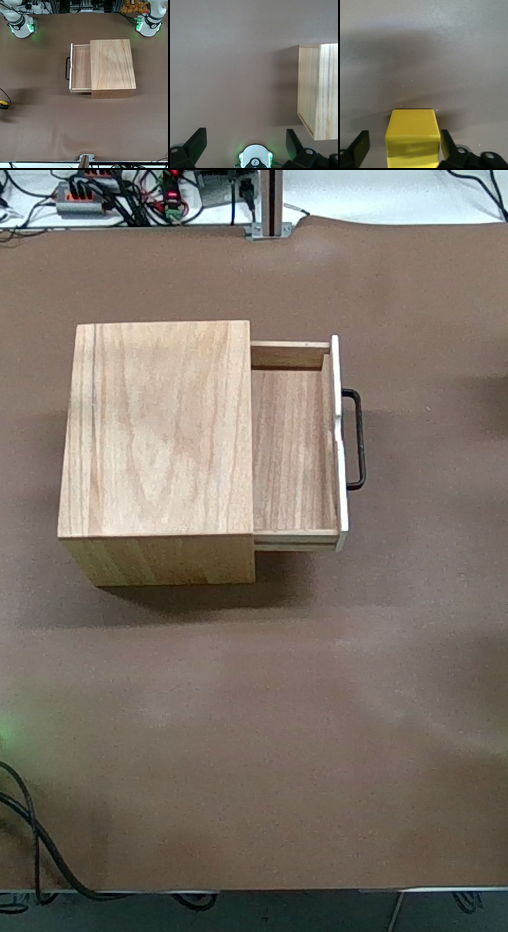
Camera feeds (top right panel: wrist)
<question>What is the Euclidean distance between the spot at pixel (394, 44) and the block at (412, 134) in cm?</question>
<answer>9.5</answer>
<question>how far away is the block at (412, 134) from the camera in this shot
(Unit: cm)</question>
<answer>13.1</answer>
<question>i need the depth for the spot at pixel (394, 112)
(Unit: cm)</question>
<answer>16.2</answer>
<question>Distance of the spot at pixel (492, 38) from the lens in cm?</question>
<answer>14.8</answer>
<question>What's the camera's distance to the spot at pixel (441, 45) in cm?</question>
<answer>14.7</answer>
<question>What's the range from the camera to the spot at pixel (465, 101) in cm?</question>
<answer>17.0</answer>
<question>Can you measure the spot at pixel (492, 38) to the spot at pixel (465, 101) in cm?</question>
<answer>7.6</answer>
